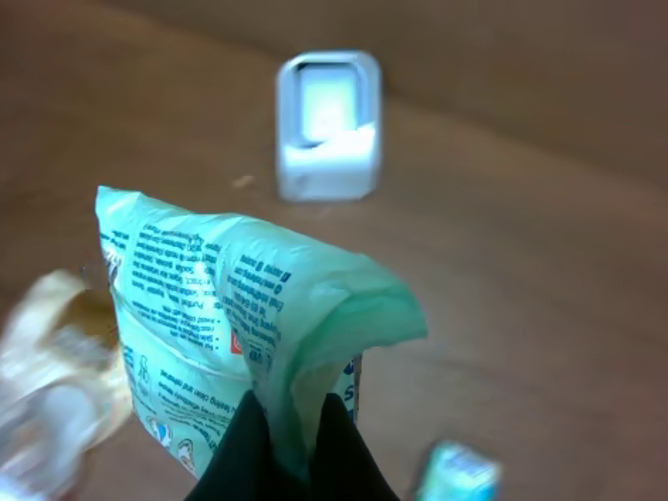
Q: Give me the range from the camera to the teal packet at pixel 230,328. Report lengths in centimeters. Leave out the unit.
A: 10.6
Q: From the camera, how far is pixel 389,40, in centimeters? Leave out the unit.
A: 48.2
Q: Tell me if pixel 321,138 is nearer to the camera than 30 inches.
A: Yes.
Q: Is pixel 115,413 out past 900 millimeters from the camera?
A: No.
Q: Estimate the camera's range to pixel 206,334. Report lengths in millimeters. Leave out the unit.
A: 110
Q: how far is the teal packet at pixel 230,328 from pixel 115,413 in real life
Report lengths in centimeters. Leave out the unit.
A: 35.3
